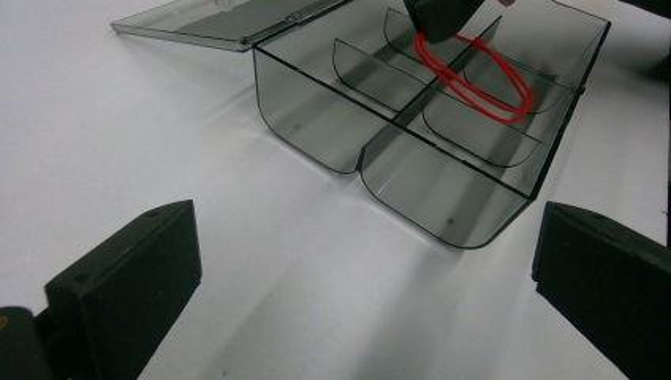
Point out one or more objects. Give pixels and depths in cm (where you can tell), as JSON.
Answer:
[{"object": "band", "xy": [481, 78]}, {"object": "box wall", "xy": [410, 173], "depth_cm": 13.3}]

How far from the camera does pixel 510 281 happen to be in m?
0.144

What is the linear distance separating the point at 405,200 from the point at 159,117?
131mm

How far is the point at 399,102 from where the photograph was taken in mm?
204

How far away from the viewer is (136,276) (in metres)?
0.063

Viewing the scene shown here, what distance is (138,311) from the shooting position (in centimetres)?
6.4

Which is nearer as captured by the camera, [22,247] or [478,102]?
[22,247]

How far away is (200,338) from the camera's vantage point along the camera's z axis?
0.116 m

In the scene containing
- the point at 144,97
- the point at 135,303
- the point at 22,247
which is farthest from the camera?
the point at 144,97

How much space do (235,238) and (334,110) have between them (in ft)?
0.215

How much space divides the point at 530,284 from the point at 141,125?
0.195m

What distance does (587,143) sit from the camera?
0.207 meters

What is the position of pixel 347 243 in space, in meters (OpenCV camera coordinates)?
(0.005, 0.022, 0.145)

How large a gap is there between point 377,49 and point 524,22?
0.101 metres

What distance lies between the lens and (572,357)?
12.7cm

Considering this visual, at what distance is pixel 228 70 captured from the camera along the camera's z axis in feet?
0.675

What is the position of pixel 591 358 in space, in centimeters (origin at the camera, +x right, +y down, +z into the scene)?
(9.6, 6.3, 12.8)

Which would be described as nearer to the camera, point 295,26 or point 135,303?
point 135,303
